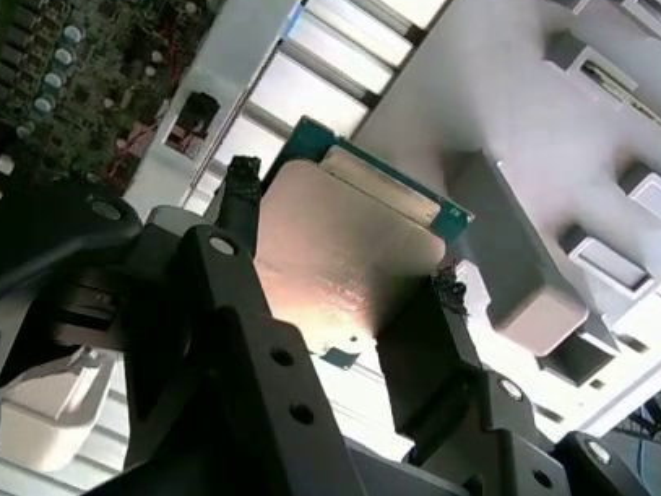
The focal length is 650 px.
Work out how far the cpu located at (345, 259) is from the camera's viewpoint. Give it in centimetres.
14.7
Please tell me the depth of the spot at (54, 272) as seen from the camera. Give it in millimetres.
89
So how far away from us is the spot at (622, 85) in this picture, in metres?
0.326
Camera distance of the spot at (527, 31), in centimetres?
33.3
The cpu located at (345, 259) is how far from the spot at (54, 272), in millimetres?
72
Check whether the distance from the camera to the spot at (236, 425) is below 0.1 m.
yep
